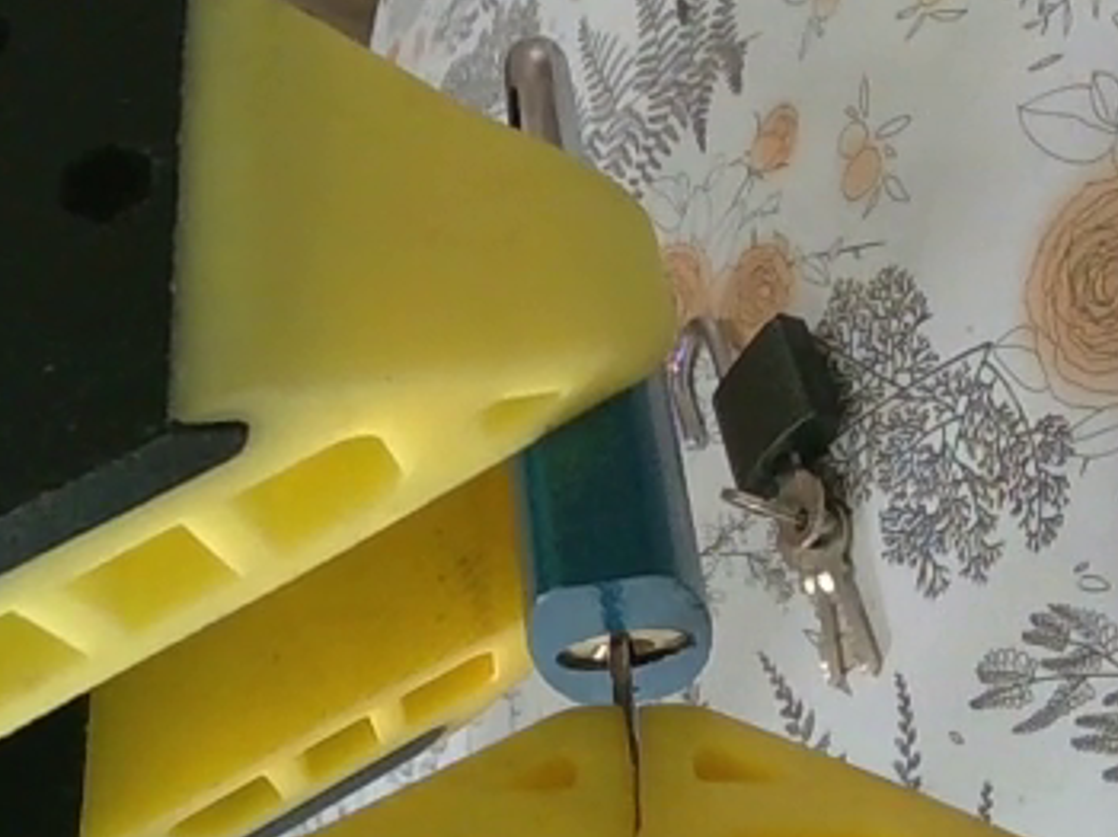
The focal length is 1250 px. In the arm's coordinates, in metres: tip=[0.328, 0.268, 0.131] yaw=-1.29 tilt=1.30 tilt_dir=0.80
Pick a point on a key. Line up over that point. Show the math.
Key: at (630, 736)
Spot straight below the gripper: (635, 771)
Gap right in the image ≈ 0.009 m
Gap up in the image ≈ 0.000 m
Image right, in the arm's axes = (cos(yaw), sin(yaw)) = (cos(-1.29), sin(-1.29)) = (0.277, -0.961)
Image up, in the arm's axes = (-sin(yaw), cos(yaw)) = (0.961, 0.277)
Move = gap right · image right + gap up · image up = 0.009 · (0.277, -0.961) + 0.000 · (0.961, 0.277) = (0.002, -0.009) m
Goal = tip + move = (0.328, 0.268) + (0.002, -0.009) = (0.330, 0.259) m
Distance to move = √(0.002² + (-0.009)²) = 0.009 m
Lined up before the move (within 0.02 m)? 0.009 < 0.02, so yes
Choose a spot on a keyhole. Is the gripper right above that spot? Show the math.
Keyhole: at (621, 653)
Spot straight below the gripper: (635, 771)
Gap right in the image ≈ -0.002 m
Gap up in the image ≈ 0.009 m
Image right, in the arm's axes = (cos(yaw), sin(yaw)) = (cos(-1.29), sin(-1.29)) = (0.277, -0.961)
Image up, in the arm's axes = (-sin(yaw), cos(yaw)) = (0.961, 0.277)
Move = gap right · image right + gap up · image up = -0.002 · (0.277, -0.961) + 0.009 · (0.961, 0.277) = (0.008, 0.004) m
Goal = tip + move = (0.328, 0.268) + (0.008, 0.004) = (0.336, 0.272) m
Distance to move = √(0.008² + 0.004²) = 0.009 m
Lined up (within 0.02 m)? 0.009 < 0.02, so yes
